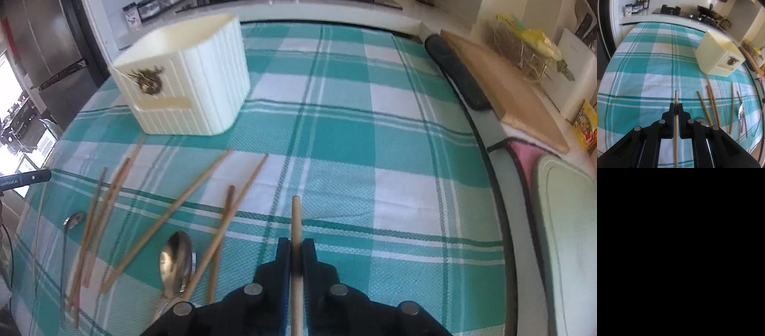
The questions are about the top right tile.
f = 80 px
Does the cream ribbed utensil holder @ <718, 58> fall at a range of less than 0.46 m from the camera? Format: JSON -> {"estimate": true}
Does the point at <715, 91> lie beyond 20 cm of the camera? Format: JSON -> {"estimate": true}
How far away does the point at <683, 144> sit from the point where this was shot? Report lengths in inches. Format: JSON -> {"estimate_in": 6.0}
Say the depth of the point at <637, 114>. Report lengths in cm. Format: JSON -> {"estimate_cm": 15.9}
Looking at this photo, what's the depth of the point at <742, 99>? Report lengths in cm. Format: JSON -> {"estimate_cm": 29.5}
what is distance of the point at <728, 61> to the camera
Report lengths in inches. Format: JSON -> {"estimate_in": 8.9}
